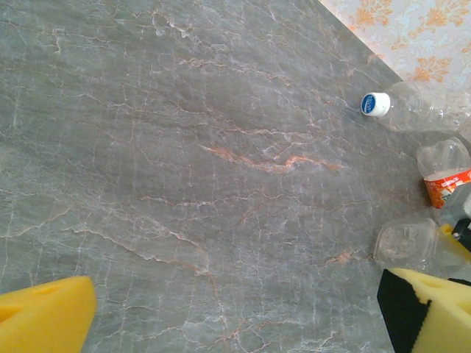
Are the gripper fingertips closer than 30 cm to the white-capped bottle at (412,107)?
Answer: No.
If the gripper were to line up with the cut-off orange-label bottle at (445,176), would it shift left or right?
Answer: Right.
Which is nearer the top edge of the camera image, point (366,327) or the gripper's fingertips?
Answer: The gripper's fingertips.
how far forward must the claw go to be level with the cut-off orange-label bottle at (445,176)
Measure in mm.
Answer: 273 mm.
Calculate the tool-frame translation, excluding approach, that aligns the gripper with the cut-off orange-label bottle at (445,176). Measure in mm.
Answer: 274 mm to the right; 90 mm down.
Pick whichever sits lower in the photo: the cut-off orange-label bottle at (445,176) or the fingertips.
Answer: The fingertips.
